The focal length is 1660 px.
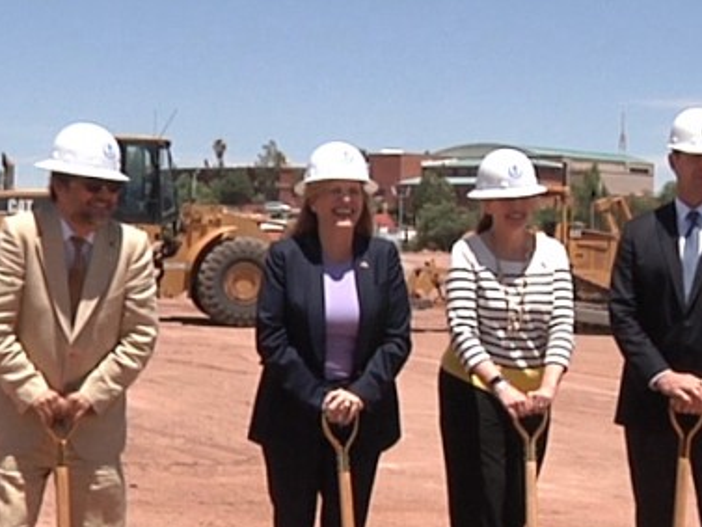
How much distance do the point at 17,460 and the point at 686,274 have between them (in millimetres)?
2475

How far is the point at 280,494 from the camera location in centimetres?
578

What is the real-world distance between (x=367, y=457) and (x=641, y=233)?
4.34 feet

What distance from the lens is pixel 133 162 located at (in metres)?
23.4

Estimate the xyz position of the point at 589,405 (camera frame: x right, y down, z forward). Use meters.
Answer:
(2.26, 1.34, 15.64)

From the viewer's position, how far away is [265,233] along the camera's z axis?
24767 mm

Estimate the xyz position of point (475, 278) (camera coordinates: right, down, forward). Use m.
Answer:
(0.45, 0.05, 5.98)

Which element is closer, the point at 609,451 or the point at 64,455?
the point at 64,455

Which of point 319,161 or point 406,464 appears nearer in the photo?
point 319,161

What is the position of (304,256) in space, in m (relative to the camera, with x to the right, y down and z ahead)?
(-0.16, -0.03, 5.77)

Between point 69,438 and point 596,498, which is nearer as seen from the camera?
point 69,438

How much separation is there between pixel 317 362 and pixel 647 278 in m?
1.30

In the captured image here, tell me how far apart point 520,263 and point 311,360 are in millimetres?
876

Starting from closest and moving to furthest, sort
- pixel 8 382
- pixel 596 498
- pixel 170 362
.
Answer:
pixel 8 382 → pixel 596 498 → pixel 170 362

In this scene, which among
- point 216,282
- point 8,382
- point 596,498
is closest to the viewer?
point 8,382

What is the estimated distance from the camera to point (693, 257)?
239 inches

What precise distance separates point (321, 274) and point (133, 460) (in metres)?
5.71

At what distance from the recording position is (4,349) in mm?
5428

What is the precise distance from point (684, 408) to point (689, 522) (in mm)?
3492

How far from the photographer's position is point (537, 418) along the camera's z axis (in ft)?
19.3

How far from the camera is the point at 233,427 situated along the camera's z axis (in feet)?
42.2

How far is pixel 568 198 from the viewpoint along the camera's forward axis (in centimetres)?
2327

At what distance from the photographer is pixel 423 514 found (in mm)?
9290
